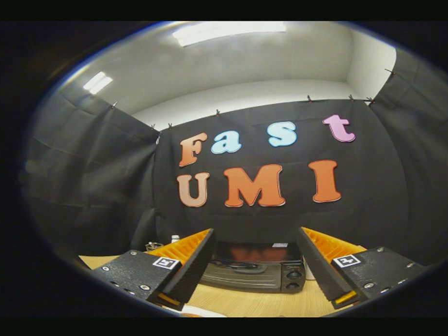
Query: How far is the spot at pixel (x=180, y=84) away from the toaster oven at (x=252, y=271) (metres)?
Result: ~2.746 metres
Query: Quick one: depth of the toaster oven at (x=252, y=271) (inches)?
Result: ~14.2 inches
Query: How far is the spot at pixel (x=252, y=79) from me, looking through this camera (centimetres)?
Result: ~207.3 centimetres
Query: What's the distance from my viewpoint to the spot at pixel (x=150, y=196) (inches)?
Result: ~49.9 inches
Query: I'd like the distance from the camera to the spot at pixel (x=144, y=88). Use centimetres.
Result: ~210.3 centimetres
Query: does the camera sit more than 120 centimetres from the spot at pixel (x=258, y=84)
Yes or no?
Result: yes
